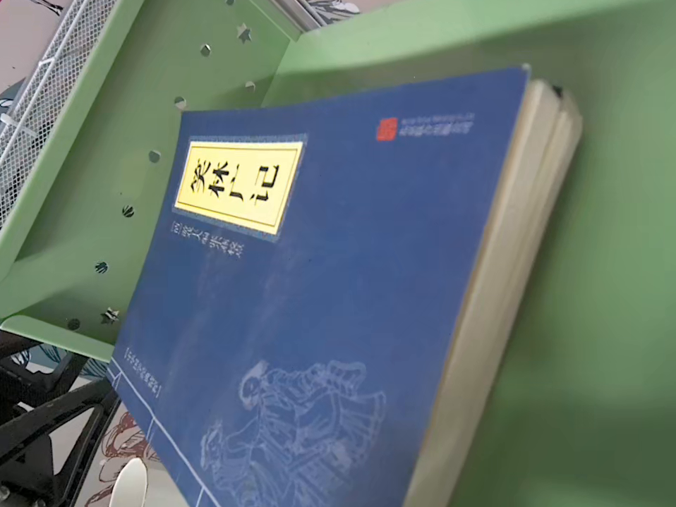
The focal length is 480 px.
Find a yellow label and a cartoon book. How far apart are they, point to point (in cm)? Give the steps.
Yellow label: at (238, 177), depth ≈ 18.7 cm
Cartoon book: at (319, 318), depth ≈ 13.0 cm
Offset in the image plane ≈ 5.7 cm
Depth offset = 18.7 - 13.0 = 5.7 cm
Straight-line distance = √(offset in the image plane² + depth offset²) = √(5.7² + 5.7²) = 8.1 cm
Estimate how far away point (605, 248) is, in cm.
10.8
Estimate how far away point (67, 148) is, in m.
0.215
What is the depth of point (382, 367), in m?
0.108
